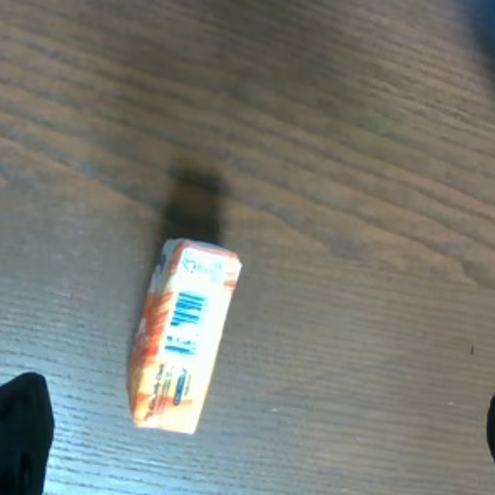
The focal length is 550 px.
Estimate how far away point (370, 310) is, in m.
0.292
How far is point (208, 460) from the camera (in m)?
0.267
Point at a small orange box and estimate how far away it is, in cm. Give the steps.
Pixel: (198, 271)
Endpoints: (154, 427), (204, 243)
Size in pixels = sqrt((204 - 154)^2 + (427 - 243)^2) = 191 px
True size ≈ 7.4 cm
Distance from the camera = focal length * true size / size in pixels = 550 * 7.4 / 191 = 21.3 cm
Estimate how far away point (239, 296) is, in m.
0.274
